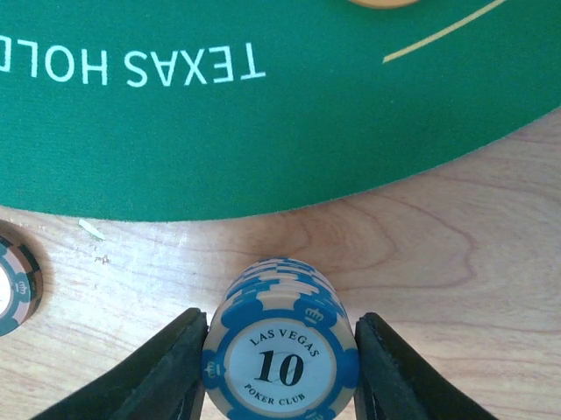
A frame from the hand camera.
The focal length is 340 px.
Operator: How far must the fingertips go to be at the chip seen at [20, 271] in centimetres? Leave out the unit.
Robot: 9.2
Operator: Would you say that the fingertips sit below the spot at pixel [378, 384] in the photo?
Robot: no
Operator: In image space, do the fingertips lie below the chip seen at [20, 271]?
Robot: yes
